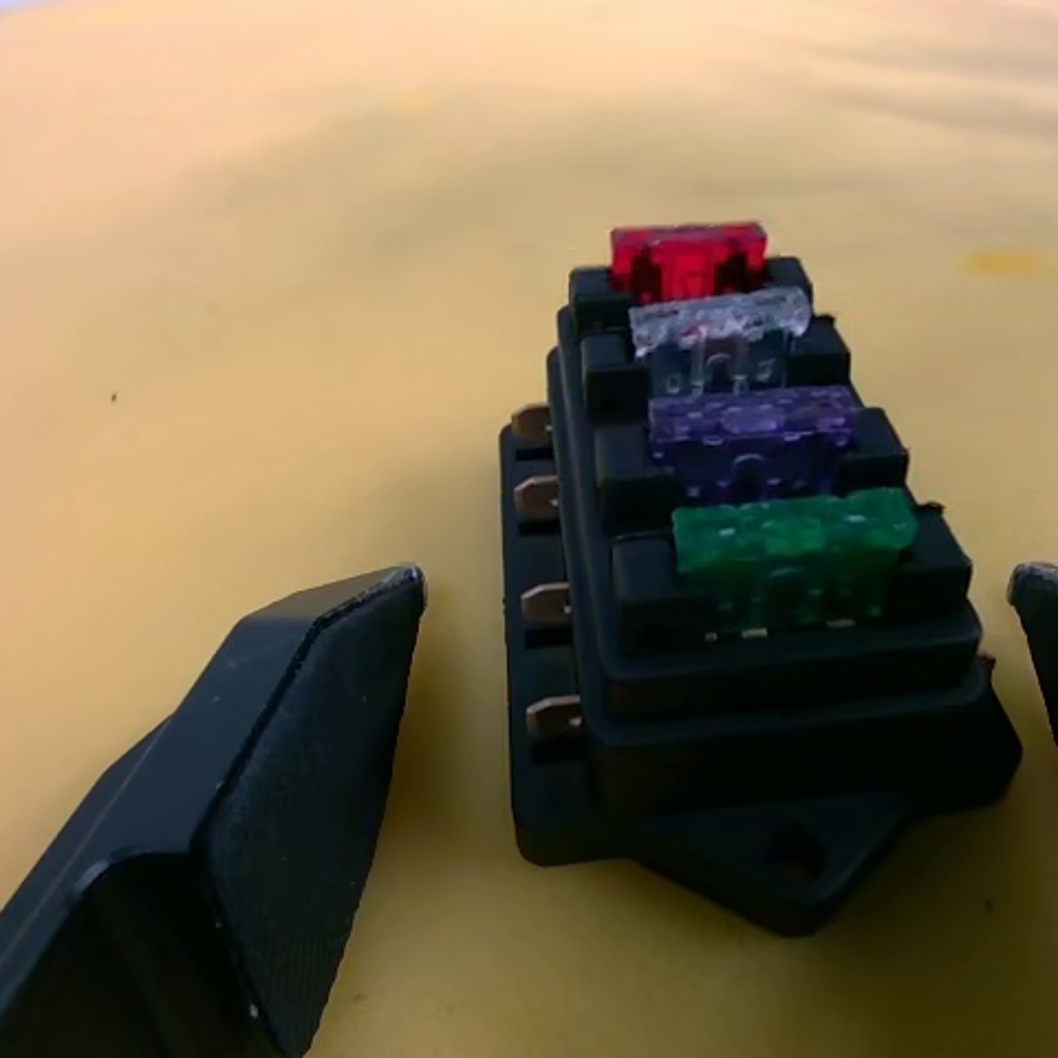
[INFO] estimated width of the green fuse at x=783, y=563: 0.5 inches
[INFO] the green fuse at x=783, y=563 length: 0.8 inches
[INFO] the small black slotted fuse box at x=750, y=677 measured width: 2.0 inches
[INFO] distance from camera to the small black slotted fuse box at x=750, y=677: 3.2 inches
